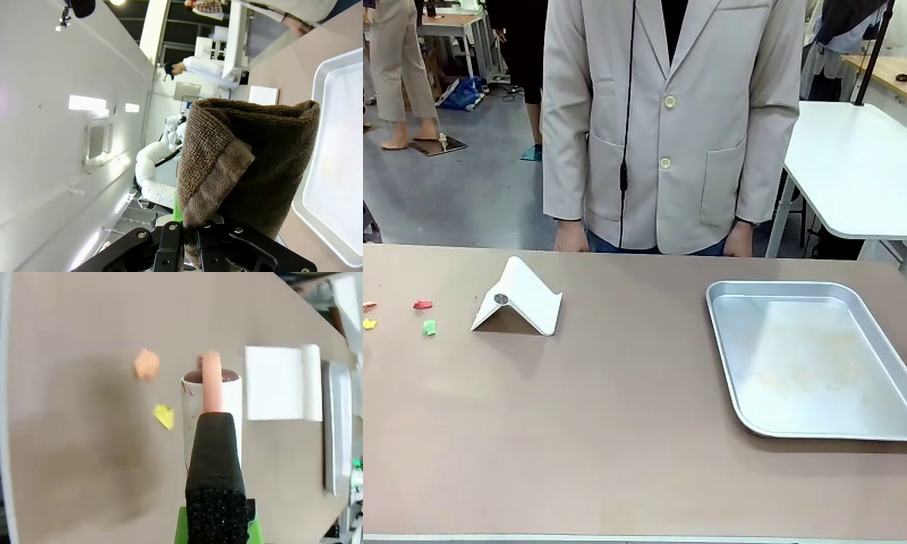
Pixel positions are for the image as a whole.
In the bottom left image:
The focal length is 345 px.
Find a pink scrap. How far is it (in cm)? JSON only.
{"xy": [145, 365], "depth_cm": 31.3}
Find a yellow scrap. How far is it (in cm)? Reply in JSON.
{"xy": [163, 416], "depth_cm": 33.2}
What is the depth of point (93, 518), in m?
0.260
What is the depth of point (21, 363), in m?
0.213
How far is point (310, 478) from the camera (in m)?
0.736
